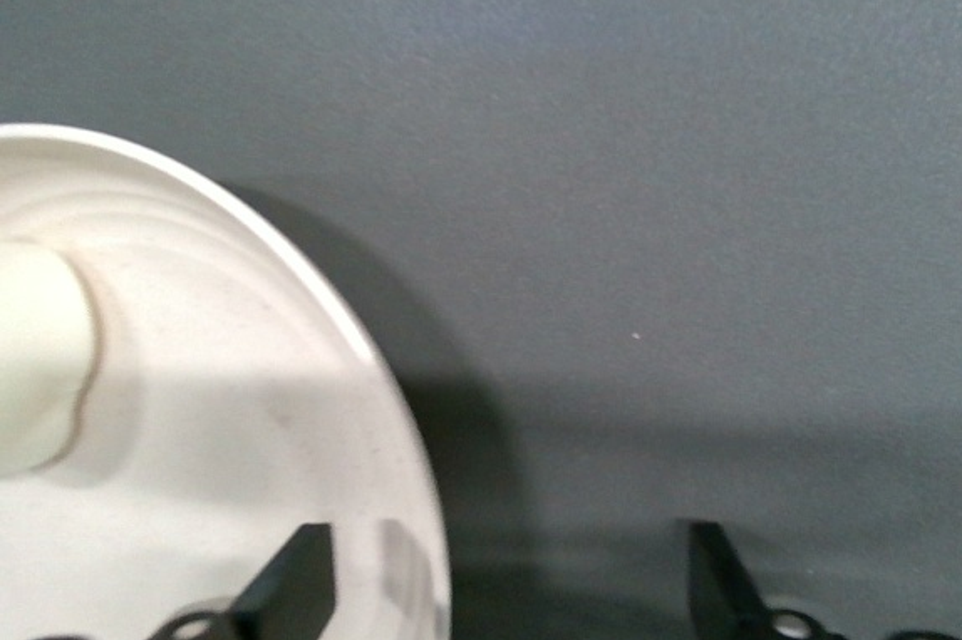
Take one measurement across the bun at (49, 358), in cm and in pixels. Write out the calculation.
Physical size ~ 6.2 cm
Edge pixels: (49, 250), (49, 461)
Apparent size = 461 - 250 = 211 px
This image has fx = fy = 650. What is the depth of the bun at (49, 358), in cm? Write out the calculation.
Depth = focal length * physical size / apparent size = 650 * 6.2 / 211 = 19.1 cm
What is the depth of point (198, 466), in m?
0.178
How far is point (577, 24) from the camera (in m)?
0.147
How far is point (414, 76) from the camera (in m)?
0.156
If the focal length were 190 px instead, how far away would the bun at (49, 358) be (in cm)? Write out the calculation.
Depth = focal length * physical size / apparent size = 190 * 6.2 / 211 = 5.6 cm
